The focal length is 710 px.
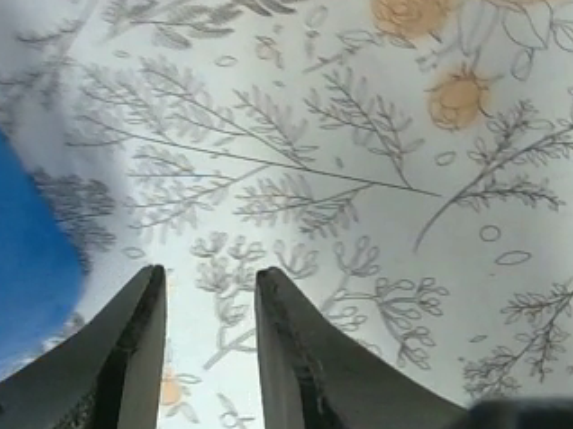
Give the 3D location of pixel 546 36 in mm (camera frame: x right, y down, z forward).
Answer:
(87, -60, 244)

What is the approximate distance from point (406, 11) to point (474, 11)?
0.023 m

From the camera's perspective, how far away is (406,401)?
0.281 ft

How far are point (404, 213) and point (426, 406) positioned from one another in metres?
0.181

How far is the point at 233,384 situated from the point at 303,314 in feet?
0.577

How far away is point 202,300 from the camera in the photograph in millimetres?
289

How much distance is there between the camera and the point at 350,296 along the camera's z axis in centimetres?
27.1

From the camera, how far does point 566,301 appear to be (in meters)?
0.250

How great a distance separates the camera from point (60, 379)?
8.9cm

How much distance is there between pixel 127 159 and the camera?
293 mm

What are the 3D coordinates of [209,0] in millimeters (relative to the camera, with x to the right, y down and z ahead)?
(-31, -85, 277)

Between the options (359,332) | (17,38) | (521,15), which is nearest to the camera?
(521,15)

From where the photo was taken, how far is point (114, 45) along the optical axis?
291 millimetres

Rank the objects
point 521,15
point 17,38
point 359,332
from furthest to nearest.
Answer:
point 17,38, point 359,332, point 521,15

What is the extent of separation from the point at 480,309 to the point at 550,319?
0.075 feet

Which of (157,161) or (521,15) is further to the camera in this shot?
(157,161)

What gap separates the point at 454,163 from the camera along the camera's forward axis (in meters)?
0.256

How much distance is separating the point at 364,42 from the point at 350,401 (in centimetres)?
19.7

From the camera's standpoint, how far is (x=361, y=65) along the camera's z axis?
0.860 ft

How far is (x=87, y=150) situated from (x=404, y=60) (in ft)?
0.450

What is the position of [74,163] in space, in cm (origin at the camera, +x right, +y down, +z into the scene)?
(-9.3, -2.2, 30.1)

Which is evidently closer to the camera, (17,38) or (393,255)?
(393,255)

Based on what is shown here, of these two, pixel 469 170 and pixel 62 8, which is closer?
pixel 469 170
